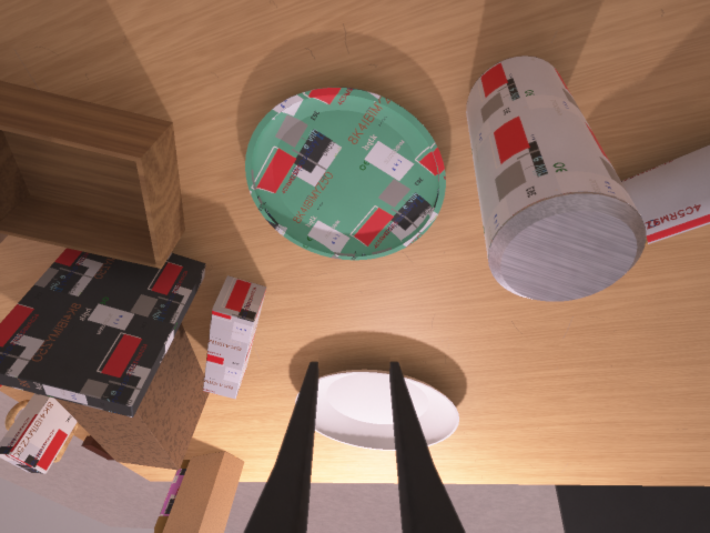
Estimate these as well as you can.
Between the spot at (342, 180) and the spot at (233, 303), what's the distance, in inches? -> 5.9
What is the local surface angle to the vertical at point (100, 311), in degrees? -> 0
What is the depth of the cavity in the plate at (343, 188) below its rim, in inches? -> 0.3
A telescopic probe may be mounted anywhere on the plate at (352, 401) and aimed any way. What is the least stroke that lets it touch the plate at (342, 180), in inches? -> 5.8
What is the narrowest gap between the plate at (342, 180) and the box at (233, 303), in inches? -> 2.9
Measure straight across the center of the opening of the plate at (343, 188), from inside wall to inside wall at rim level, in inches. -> 5.1
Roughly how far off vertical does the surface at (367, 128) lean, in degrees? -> 90
